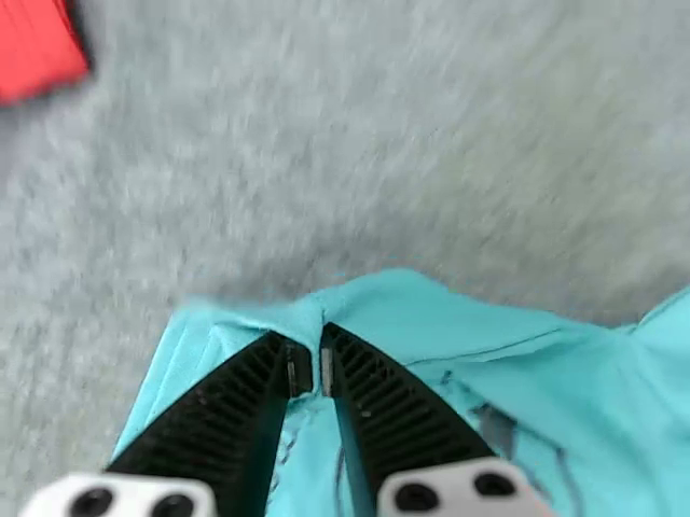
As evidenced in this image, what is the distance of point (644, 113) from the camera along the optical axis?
256mm

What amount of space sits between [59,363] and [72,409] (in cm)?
2.3

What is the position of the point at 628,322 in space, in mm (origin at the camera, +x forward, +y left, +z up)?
(262, -158, -37)

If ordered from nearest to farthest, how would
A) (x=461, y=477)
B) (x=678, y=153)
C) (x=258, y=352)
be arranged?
(x=461, y=477) < (x=258, y=352) < (x=678, y=153)

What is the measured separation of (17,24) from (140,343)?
0.152 meters

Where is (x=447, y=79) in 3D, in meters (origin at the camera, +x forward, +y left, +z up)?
(0.243, -0.058, 0.086)

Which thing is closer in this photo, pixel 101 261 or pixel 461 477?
pixel 461 477

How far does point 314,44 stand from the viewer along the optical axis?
234 mm

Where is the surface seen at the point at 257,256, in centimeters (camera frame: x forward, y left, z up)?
(23.7, 3.6, -0.2)

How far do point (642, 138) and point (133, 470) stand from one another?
280mm

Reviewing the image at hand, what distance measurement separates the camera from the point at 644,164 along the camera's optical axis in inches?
10.15

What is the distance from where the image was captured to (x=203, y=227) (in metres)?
0.233

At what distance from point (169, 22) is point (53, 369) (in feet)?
0.556

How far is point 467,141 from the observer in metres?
0.246

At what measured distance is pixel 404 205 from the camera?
24.4 centimetres

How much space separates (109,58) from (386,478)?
0.723ft

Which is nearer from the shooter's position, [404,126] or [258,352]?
[258,352]

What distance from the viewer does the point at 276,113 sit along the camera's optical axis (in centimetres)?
23.4

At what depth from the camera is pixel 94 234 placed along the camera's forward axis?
227mm

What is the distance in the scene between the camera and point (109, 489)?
2.86 inches

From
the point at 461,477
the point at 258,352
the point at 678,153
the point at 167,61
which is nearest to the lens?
the point at 461,477

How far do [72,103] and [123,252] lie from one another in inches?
2.78

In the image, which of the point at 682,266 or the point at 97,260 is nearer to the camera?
the point at 97,260
